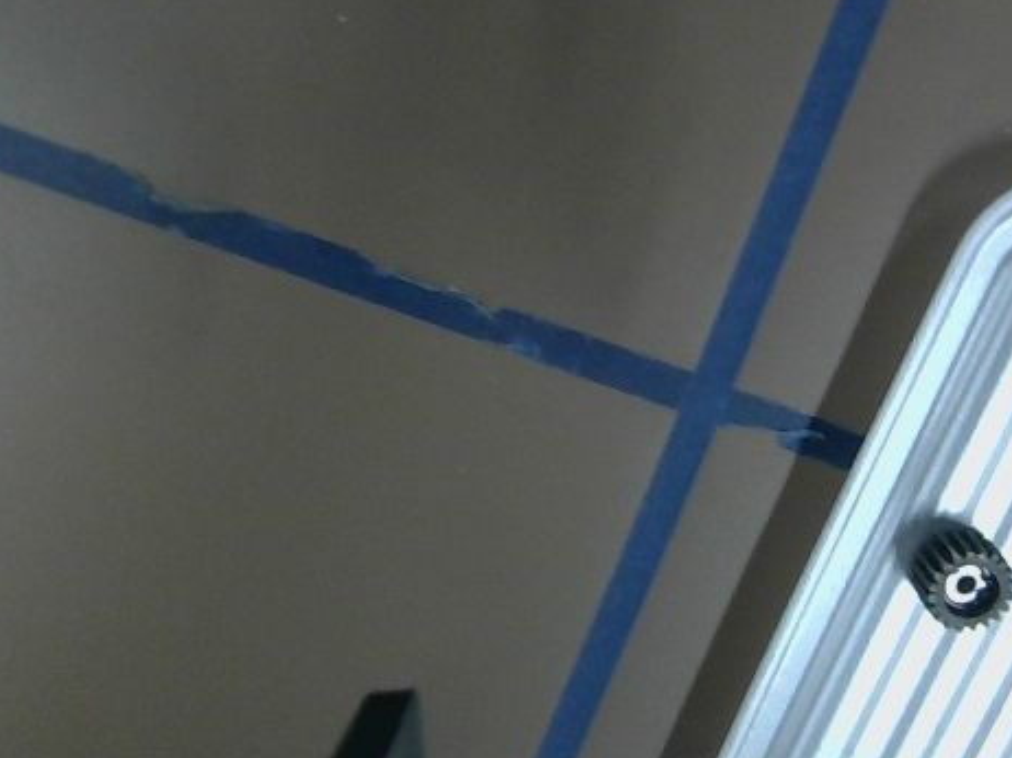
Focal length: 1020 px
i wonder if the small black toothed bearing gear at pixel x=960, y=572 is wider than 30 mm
no
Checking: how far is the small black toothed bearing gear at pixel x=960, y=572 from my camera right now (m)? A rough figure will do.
roughly 0.23 m
